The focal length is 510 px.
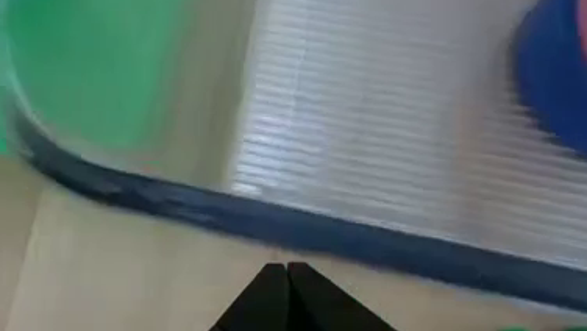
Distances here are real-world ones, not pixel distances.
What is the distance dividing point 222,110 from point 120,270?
5.8 cm

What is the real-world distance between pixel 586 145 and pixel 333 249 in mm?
77

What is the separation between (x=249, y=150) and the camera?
155mm

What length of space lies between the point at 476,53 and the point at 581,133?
38mm

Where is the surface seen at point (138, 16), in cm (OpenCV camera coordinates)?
(-5.1, -4.8, 16.3)

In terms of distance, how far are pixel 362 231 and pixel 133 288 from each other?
6.9 cm

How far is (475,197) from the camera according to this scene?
6.11 inches

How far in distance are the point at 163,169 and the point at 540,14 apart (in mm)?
117

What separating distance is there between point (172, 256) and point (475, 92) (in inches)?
4.12

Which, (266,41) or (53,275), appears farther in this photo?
(266,41)

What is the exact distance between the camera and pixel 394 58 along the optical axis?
16.5cm

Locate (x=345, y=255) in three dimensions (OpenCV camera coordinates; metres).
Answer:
(0.015, 0.026, 0.147)

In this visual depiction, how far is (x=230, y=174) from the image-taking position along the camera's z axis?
153mm

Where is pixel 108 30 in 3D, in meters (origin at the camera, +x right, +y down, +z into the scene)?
(-0.060, -0.044, 0.160)

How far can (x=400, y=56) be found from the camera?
16.5cm

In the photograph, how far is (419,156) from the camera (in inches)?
6.19

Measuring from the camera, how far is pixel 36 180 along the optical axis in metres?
0.149

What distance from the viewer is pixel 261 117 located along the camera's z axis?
158 mm

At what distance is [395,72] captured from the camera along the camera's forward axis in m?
0.164
